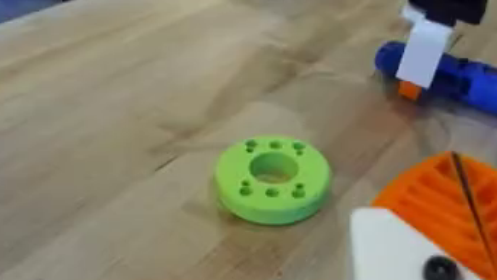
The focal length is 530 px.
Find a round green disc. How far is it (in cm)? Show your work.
Location: (273, 167)
Edge pixels: (216, 180), (331, 180)
Apparent size = 331 - 216 = 115 px
Physical size ≈ 8.6 cm
Depth = focal length · physical size / apparent size = 530 · 8.6 / 115 = 39.6 cm
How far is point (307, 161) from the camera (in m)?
0.419
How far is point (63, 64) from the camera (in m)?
0.535
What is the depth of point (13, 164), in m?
0.412
